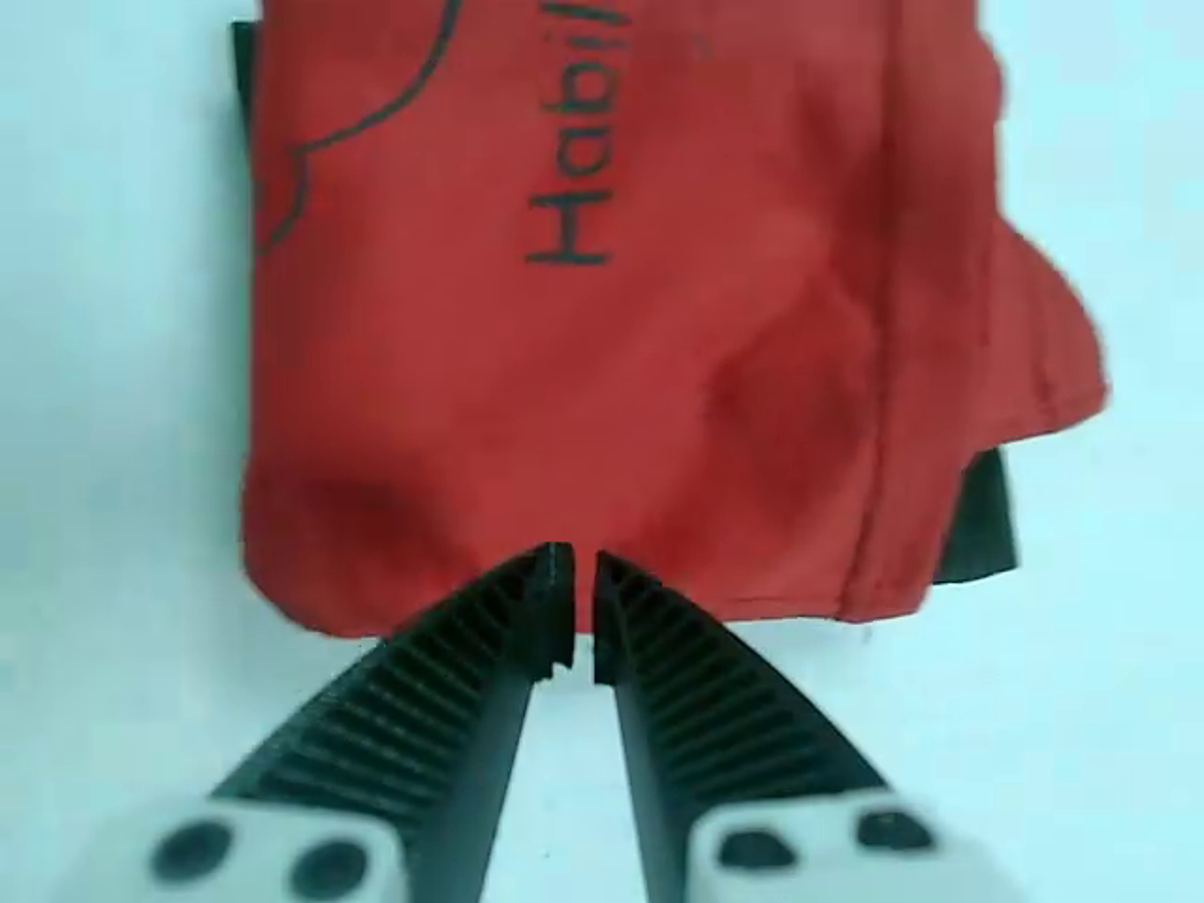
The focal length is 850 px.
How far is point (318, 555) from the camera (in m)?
0.17
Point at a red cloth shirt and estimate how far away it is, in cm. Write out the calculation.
Position in the image: (663, 283)
Edges: (254, 317), (1086, 317)
Apparent size = 1086 - 254 = 832 px
Actual size ~ 17.1 cm
Depth = focal length * actual size / apparent size = 850 * 17.1 / 832 = 17.5 cm
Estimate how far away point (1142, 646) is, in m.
0.25
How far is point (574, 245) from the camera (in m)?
0.18
